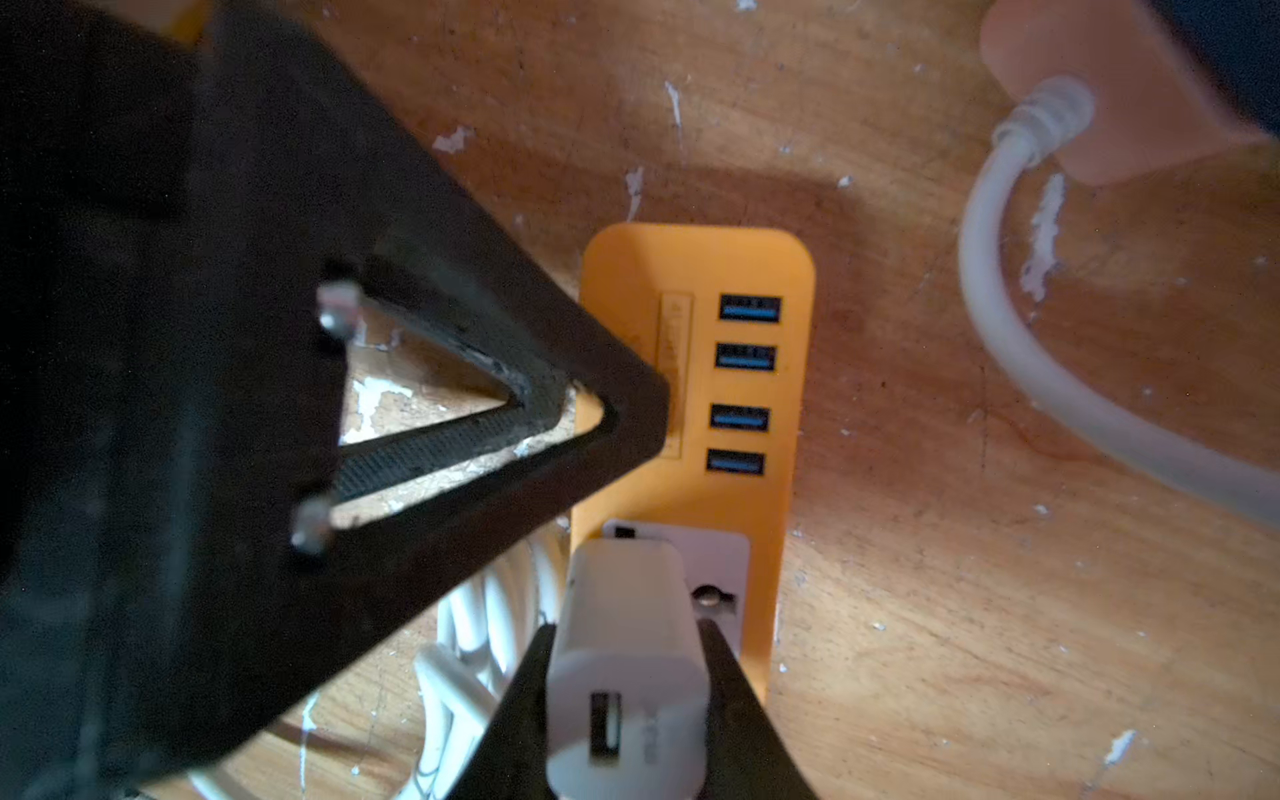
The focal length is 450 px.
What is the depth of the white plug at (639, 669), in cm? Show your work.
Real size ≈ 2.4 cm
Edge pixels: (548, 669), (706, 669)
Apparent size = 706 − 548 = 158 px
Distance = focal length × real size / apparent size = 450 × 2.4 / 158 = 6.8 cm
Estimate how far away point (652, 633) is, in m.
0.071
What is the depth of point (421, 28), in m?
0.119
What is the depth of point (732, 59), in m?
0.112
